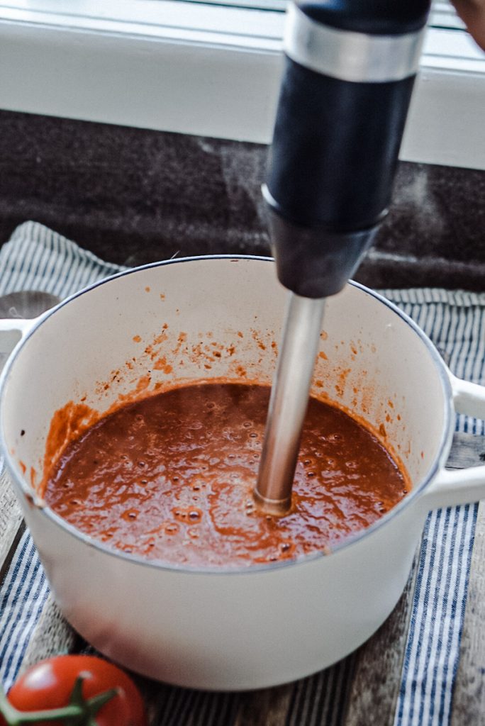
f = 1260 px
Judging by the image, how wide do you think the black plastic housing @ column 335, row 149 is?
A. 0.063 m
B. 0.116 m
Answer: A. 0.063 m
